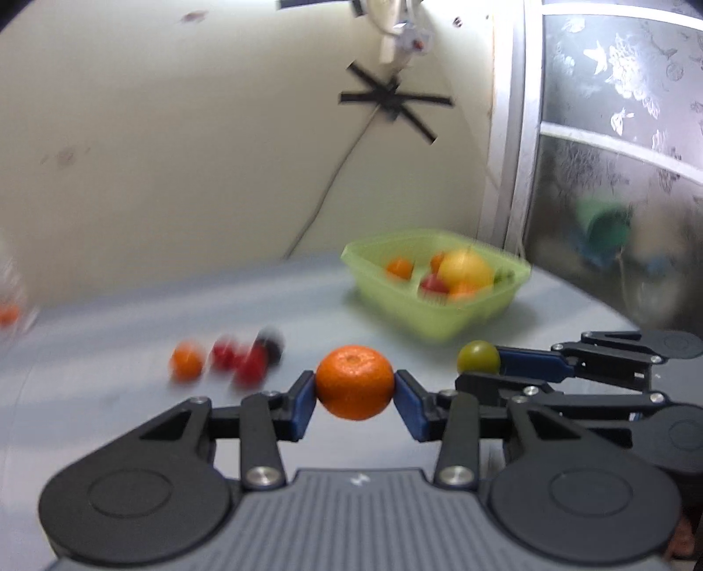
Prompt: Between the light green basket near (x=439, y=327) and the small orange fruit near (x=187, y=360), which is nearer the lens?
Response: small orange fruit

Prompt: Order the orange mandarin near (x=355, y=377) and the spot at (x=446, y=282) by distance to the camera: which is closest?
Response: orange mandarin near (x=355, y=377)

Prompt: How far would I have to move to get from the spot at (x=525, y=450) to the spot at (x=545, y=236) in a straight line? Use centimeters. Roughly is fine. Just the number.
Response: 65

